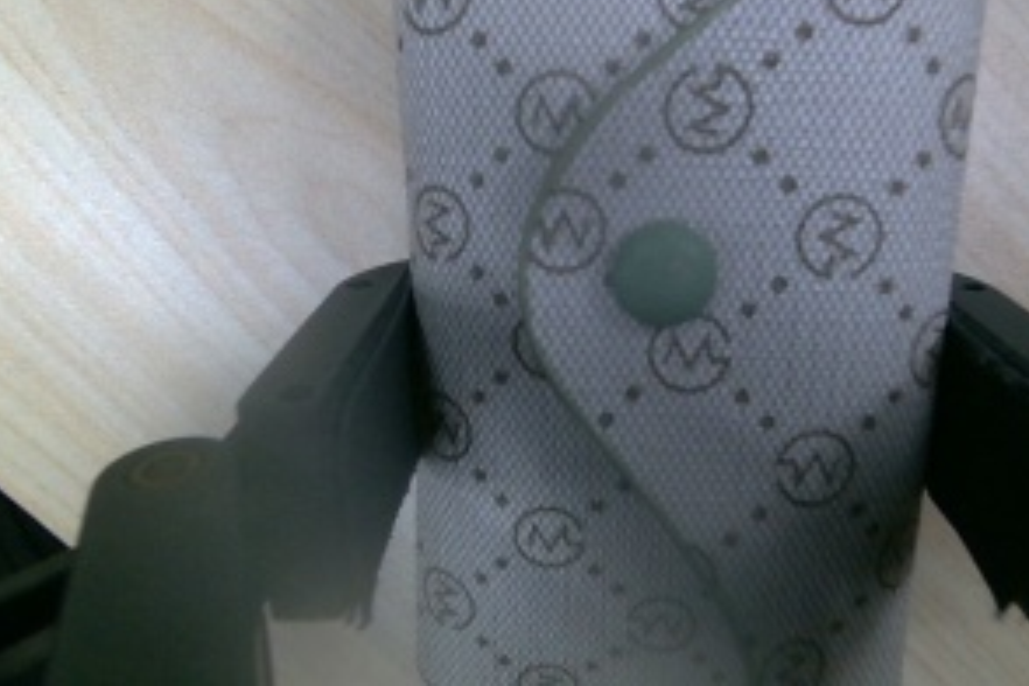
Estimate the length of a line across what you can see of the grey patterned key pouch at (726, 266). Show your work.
Physical size: about 5.1 cm
Edges: (414, 266), (950, 266)
Size in the image = 950 - 414 = 536 px
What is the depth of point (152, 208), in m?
0.108
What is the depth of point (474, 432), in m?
0.077
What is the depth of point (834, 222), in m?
0.065
